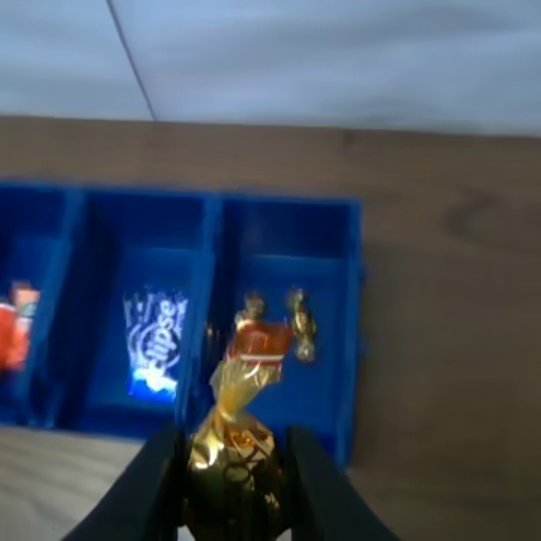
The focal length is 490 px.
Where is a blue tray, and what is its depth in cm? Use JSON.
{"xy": [98, 242], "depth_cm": 37.0}
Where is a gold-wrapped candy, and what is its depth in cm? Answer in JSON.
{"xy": [235, 472], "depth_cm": 7.9}
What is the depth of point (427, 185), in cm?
41.9
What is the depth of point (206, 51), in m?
0.36
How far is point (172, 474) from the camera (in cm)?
7.3
